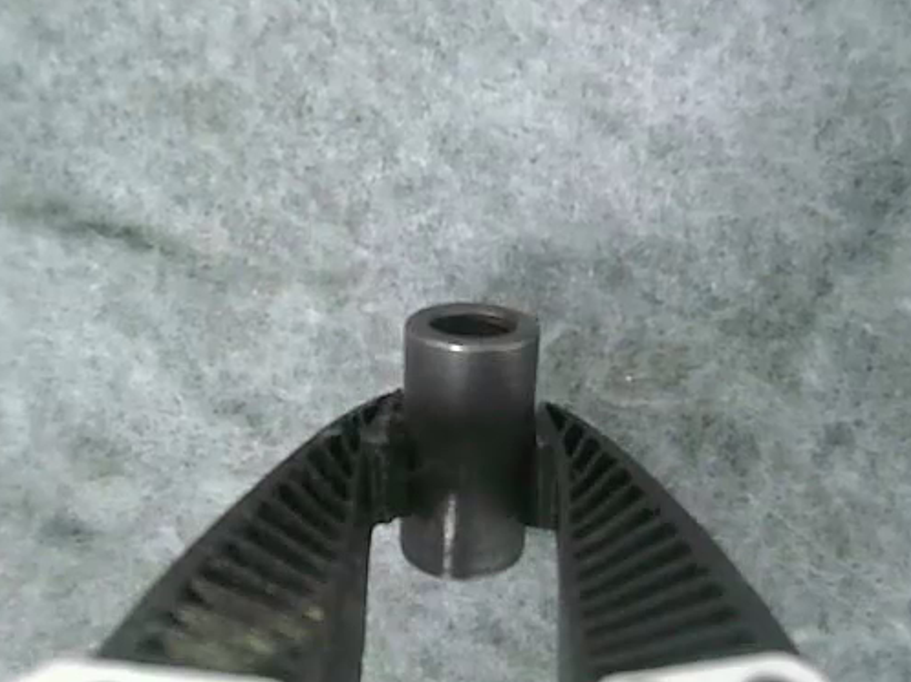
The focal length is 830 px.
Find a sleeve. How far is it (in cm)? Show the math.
Pixel: (467, 445)
Edges: (468, 578), (471, 302)
Size in pixels = √((471 - 468)² + (578 - 302)²) = 276 px
Actual size ≈ 4.0 cm
Depth = focal length × actual size / size in pixels = 830 × 4.0 / 276 = 12.0 cm
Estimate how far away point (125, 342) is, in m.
0.144
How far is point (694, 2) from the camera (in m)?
0.145
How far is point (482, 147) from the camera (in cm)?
14.5
